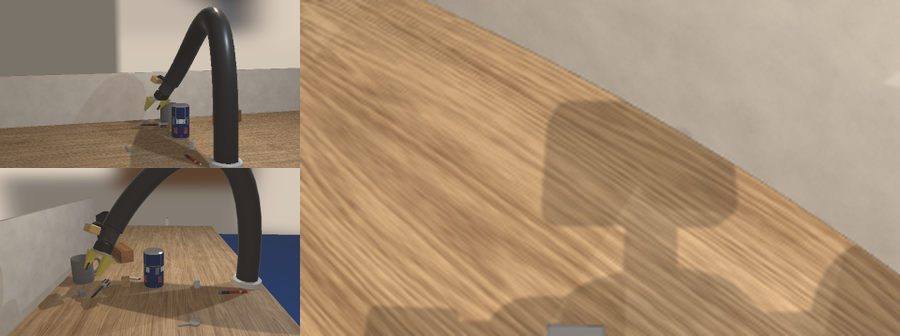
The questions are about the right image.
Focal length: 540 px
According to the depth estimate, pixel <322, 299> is 7.6 in from the camera.
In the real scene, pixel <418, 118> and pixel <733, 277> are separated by 6.2 in, point to point.
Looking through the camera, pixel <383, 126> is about 9.7 in away.
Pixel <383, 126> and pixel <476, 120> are 1.8 in apart.
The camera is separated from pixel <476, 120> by 9.6 in.
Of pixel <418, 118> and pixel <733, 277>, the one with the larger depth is pixel <418, 118>.
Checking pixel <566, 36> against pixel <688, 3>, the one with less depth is pixel <688, 3>.
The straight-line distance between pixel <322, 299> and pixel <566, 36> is 17.3 in.
